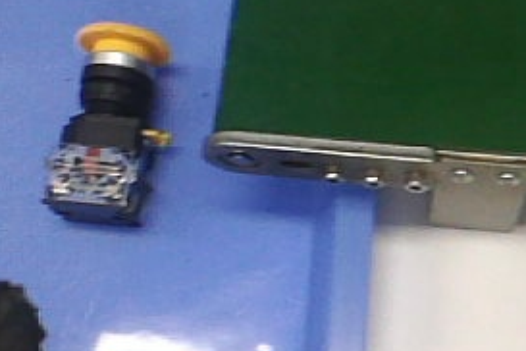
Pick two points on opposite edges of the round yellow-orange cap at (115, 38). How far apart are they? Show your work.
Real span ≈ 3.6 cm
Endpoints: (80, 31), (170, 51)
Span in pixels = √((170 - 80)² + (51 - 31)²) = 92 px
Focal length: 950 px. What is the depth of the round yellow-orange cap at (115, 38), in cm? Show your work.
Depth = focal length · real span / span in pixels = 950 · 3.6 / 92 = 37.2 cm
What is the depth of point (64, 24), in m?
0.416
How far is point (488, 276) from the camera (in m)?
0.370
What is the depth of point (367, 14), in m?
0.338
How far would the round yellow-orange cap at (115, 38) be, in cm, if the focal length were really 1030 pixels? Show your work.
Depth = focal length · real span / span in pixels = 1030 · 3.6 / 92 = 40.3 cm
